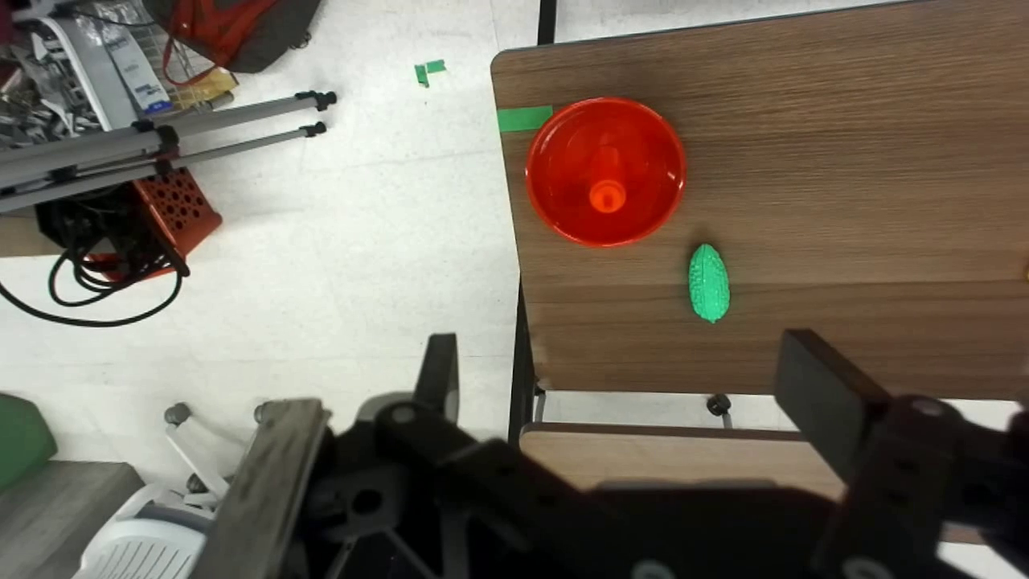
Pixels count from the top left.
Would the bowl make it through a 30 cm-wide passage? Write 1 for yes and 0 for no.
Answer: 1
